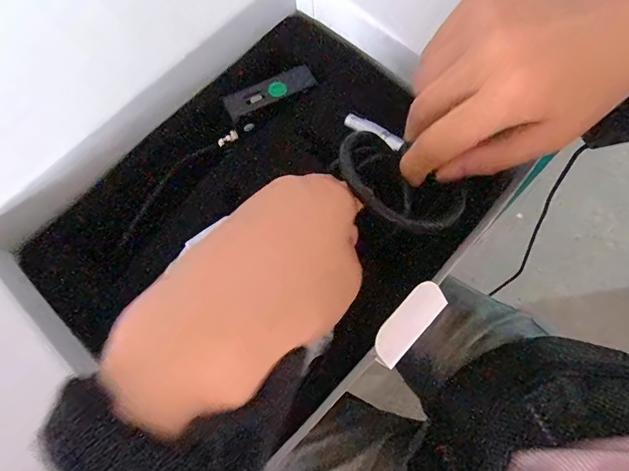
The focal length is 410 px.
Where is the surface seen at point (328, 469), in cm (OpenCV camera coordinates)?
(1.7, 27.7, 48.2)

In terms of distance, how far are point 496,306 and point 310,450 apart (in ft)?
1.011

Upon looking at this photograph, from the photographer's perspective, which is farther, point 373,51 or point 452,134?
point 373,51

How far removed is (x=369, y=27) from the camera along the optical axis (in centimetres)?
27.2

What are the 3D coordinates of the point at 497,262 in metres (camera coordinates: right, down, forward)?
(0.492, 0.074, 1.106)

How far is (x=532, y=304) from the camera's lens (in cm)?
105.2

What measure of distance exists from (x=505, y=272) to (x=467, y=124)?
1.020m

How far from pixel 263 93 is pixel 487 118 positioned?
0.164m

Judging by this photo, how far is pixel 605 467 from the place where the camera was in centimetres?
32.1

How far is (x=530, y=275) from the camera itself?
1.070 metres

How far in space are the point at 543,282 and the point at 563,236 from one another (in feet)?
0.482

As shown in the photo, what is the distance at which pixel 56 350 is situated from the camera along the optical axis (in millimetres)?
209

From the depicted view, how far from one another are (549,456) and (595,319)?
87.5 cm

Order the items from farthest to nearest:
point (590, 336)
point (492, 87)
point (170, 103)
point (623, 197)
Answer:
point (623, 197), point (590, 336), point (170, 103), point (492, 87)

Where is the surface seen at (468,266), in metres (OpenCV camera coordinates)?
(0.411, 0.082, 1.095)

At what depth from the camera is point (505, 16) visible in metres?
0.179

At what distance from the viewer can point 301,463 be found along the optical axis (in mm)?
489

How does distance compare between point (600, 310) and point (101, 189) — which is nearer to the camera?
point (101, 189)

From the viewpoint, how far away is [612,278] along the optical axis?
1.088 meters

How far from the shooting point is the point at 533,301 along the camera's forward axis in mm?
1052

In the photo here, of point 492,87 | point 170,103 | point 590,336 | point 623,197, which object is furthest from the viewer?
point 623,197

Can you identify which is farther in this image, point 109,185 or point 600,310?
point 600,310

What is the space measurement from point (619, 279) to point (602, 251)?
81 mm
